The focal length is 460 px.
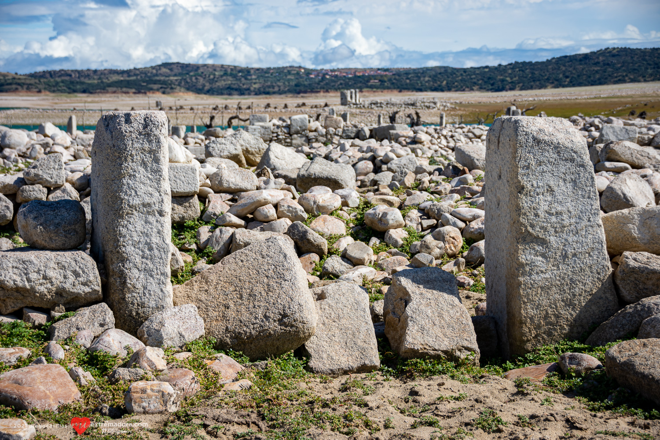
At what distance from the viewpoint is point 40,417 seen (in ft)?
11.2

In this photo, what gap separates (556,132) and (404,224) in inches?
149

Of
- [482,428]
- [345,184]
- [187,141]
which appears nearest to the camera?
[482,428]

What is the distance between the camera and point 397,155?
13.1 metres

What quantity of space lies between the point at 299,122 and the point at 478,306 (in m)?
12.5

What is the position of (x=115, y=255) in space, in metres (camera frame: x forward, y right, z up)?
(4.71, -2.21, -0.37)

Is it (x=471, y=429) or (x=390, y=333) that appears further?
(x=390, y=333)

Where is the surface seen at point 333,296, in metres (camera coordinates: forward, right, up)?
(5.11, 0.04, -0.86)

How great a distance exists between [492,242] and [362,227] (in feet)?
11.8

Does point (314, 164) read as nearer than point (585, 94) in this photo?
Yes

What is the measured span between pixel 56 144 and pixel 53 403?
41.7 feet

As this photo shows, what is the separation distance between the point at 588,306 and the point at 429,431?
2480 millimetres

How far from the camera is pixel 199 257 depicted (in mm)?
7129

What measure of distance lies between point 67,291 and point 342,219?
485 cm

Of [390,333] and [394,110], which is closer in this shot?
[390,333]

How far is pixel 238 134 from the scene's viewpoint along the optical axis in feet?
38.0

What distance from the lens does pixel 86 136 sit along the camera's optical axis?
1577cm

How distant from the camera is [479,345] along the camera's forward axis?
4945mm

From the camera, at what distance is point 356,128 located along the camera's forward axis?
689 inches

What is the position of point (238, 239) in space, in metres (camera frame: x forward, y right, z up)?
(6.86, -1.37, -0.29)

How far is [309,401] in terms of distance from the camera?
12.6 feet

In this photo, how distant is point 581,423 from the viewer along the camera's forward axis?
10.9 ft

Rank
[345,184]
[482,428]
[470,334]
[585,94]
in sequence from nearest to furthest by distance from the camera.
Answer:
[482,428], [470,334], [345,184], [585,94]
